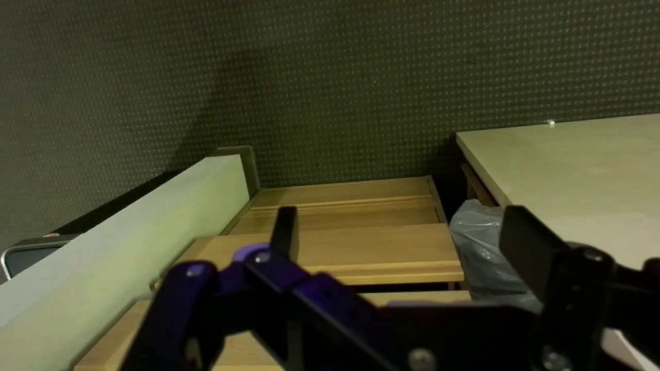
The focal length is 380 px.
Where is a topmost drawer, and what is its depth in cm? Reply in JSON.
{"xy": [409, 188], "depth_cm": 126.9}
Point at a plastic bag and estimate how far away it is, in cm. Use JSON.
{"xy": [496, 284], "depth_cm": 82.4}
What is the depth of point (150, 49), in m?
1.32
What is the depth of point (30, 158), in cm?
152.7
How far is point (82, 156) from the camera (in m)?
1.49
